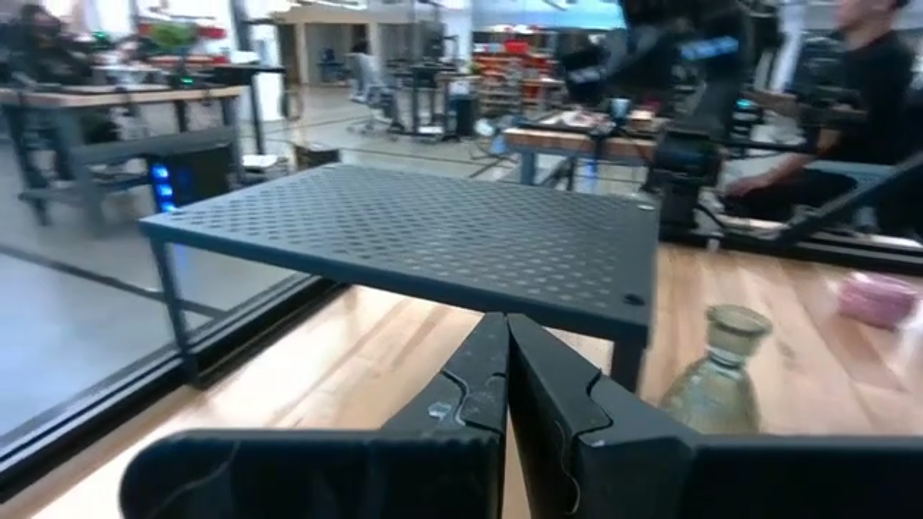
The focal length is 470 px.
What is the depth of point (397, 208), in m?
0.34
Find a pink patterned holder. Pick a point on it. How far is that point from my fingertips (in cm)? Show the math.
Where the fingertips would meet: pixel (508, 347), depth ≈ 11.0 cm
Pink patterned holder: pixel (880, 297), depth ≈ 47.7 cm
Ahead = object depth − fingertip depth = 47.7 − 11.0 = 36.7 cm
Right of the fingertips ≈ 41.9 cm
Down from the fingertips ≈ 1.4 cm
Straight-line distance = √(ahead² + right² + down²) = √(36.7² + 41.9² + 1.4²) = 55.7 cm
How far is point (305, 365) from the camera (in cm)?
38.8
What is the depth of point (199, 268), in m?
2.51
